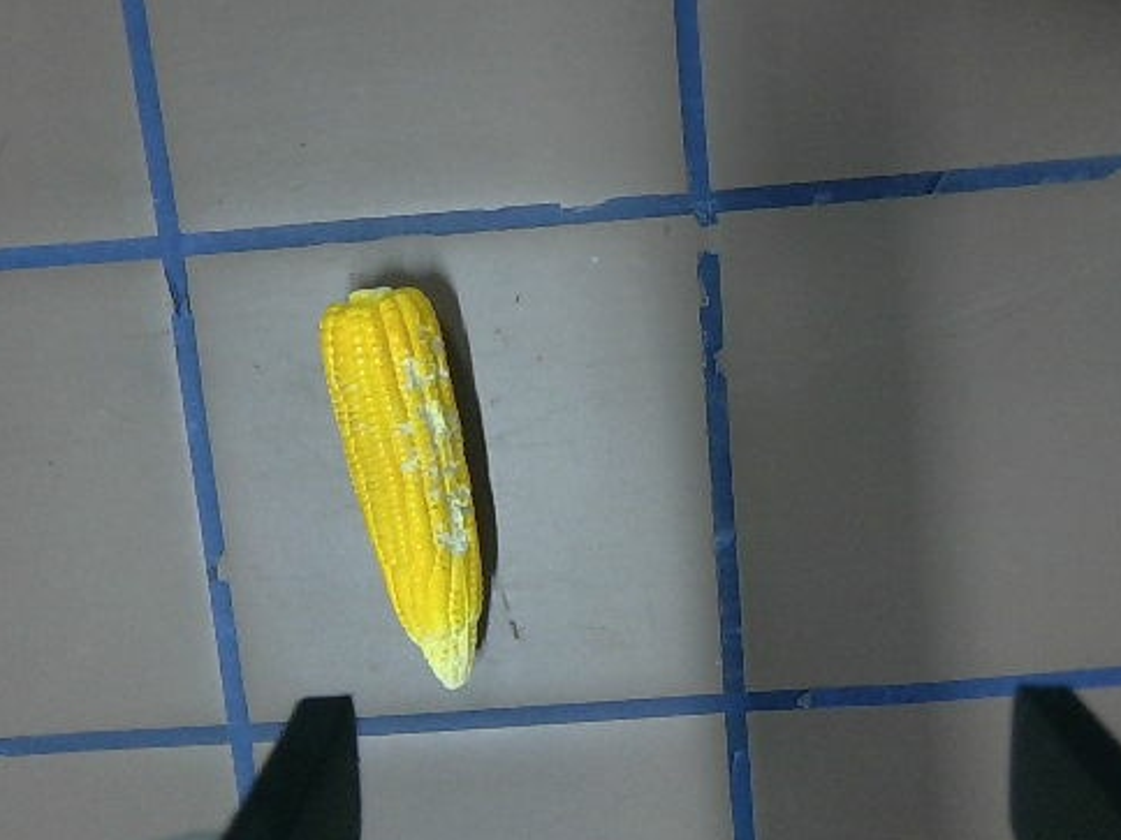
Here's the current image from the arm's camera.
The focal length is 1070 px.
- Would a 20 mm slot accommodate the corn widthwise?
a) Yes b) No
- b
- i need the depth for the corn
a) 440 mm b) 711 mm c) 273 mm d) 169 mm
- a
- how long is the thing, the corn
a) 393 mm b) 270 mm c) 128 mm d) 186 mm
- d
